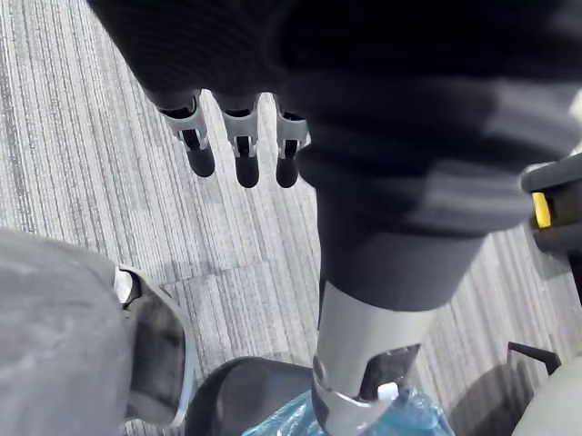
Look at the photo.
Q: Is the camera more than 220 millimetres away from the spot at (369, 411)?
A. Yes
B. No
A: B.
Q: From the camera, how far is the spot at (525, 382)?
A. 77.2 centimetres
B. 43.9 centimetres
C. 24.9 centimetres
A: A.
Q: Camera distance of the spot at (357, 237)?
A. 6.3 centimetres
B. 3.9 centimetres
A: A.
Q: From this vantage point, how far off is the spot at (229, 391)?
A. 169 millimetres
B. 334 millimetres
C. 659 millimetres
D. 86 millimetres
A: B.
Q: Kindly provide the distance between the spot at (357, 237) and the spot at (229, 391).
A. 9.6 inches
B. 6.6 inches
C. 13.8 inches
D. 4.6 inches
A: C.
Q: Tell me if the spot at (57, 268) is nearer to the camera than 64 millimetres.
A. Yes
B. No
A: B.
